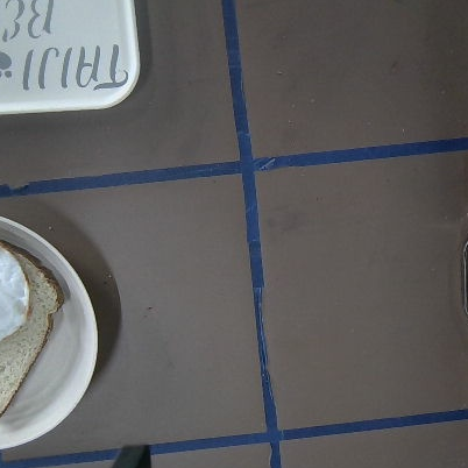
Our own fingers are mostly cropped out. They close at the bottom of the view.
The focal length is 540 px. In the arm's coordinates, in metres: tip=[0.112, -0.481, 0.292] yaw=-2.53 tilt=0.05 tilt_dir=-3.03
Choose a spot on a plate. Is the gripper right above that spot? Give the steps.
Plate: at (56, 382)
Going straight down, the gripper lands at: (272, 280)
Error right in the picture ≈ -0.184 m
Error up in the picture ≈ -0.080 m
Picture right, in the arm's axes = (cos(yaw), sin(yaw)) = (cos(-2.53), sin(-2.53)) = (-0.819, -0.574)
Picture up, in the arm's axes = (-sin(yaw), cos(yaw)) = (0.574, -0.819)
Move = error right × picture right + error up × picture up = -0.184 × (-0.819, -0.574) + (-0.080) × (0.574, -0.819) = (0.105, 0.171) m
New position = tip + move = (0.112, -0.481) + (0.105, 0.171) = (0.217, -0.310) m
Distance to move = √(0.105² + 0.171²) = 0.201 m
Lined up (within 0.02 m)? 0.201 ≥ 0.02, so no
